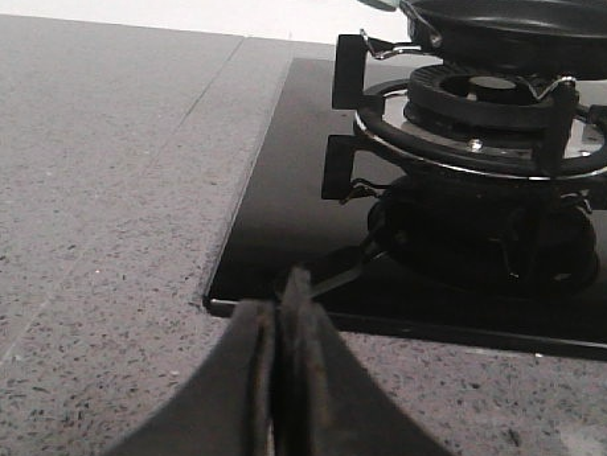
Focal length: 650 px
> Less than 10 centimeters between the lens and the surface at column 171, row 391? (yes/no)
No.
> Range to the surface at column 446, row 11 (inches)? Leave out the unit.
18.8
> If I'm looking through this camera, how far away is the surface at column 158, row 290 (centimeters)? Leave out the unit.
26.5
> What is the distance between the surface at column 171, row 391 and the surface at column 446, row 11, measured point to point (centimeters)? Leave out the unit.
37.0
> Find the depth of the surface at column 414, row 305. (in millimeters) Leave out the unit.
263
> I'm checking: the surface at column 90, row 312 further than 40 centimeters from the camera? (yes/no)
No.
